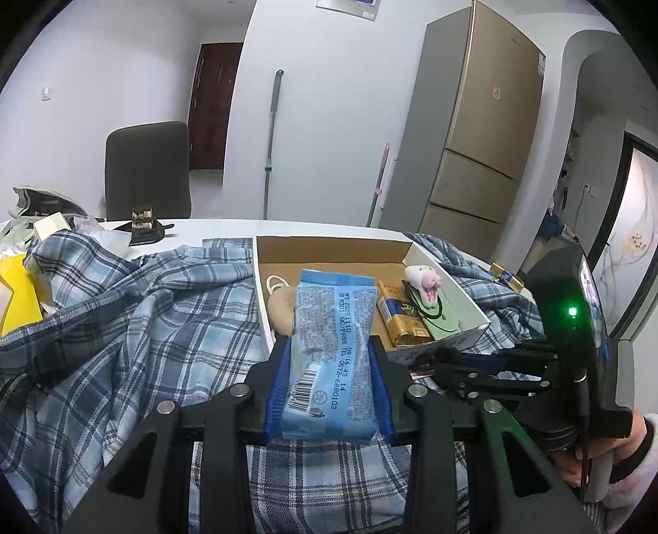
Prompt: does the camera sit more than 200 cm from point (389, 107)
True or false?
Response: false

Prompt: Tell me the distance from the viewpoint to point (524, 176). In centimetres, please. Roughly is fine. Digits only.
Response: 106

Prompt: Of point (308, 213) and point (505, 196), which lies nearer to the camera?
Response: point (505, 196)

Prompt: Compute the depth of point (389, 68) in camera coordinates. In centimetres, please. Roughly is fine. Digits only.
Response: 100

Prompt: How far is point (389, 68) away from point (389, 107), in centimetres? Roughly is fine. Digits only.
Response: 24

